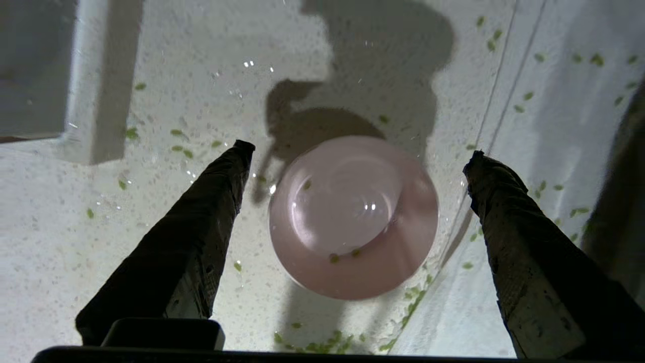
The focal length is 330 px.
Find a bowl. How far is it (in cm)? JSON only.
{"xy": [355, 204], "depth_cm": 26.5}
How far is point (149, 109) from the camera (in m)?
0.26
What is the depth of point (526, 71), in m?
0.25
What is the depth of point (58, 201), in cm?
27.2
